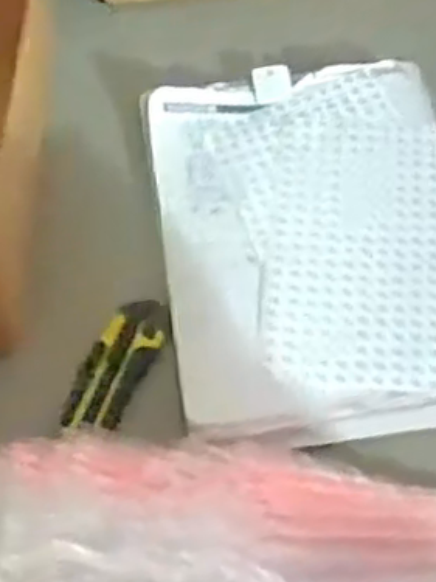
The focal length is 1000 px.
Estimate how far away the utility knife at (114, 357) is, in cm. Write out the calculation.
Edge pixels: (154, 300), (80, 428)
True span across the line of sight ~ 9.8 cm
Span in pixels = sqrt((154 - 80)**2 + (428 - 300)**2) = 148 px
Depth = focal length * true span / span in pixels = 1000 * 9.8 / 148 = 66.2 cm
